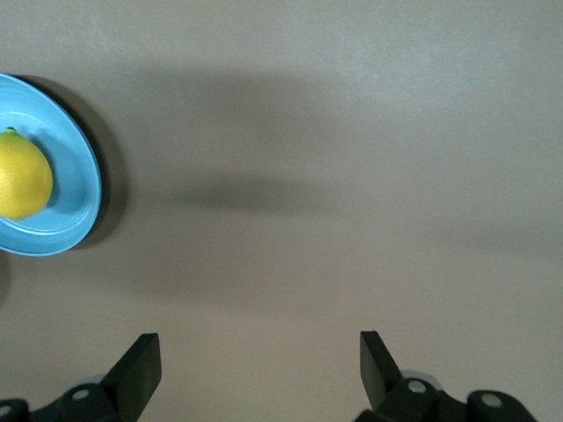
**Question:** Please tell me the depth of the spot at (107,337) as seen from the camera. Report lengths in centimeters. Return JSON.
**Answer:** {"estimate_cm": 46.1}

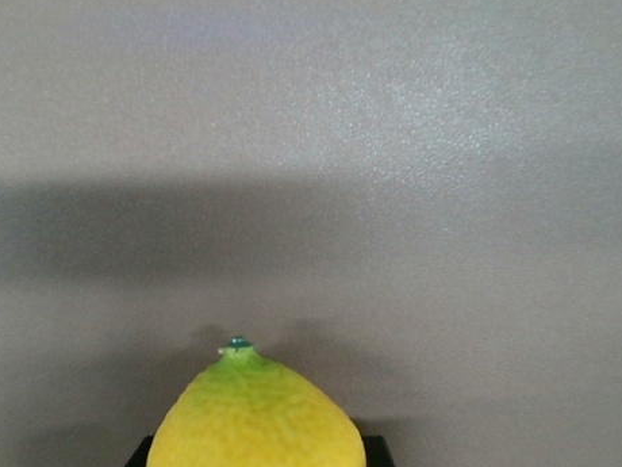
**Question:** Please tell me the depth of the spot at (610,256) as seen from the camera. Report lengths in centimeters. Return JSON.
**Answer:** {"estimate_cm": 15.5}

